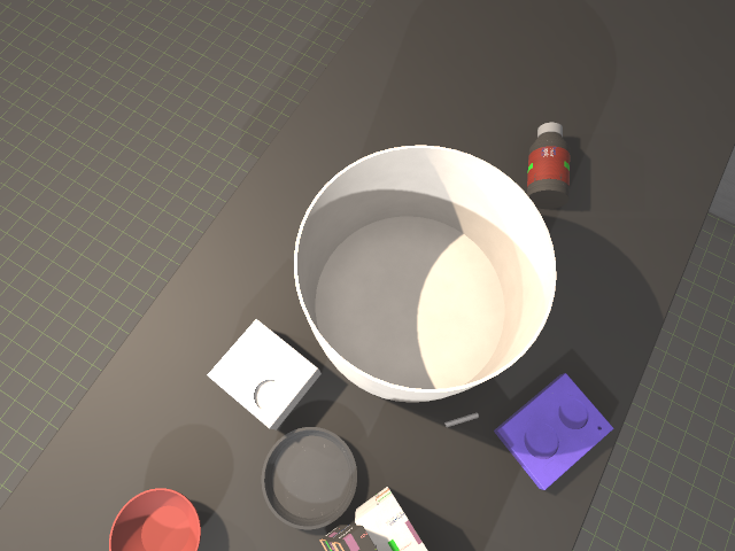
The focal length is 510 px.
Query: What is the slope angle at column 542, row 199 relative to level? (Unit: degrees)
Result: roughly 90°
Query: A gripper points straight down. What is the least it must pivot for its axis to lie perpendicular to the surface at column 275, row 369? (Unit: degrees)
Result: roughly 0°
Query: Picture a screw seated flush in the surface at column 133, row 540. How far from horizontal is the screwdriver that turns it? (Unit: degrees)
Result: roughly 44°
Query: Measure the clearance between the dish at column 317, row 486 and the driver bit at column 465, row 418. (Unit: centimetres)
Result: roughly 10 centimetres
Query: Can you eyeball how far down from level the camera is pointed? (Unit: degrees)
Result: roughly 72°
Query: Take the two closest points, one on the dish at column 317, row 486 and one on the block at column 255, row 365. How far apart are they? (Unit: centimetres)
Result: roughly 1 centimetre
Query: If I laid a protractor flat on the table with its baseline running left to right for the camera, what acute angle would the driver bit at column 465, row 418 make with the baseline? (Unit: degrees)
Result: roughly 16°
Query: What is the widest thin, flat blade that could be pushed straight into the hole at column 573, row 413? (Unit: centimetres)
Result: roughly 3 centimetres
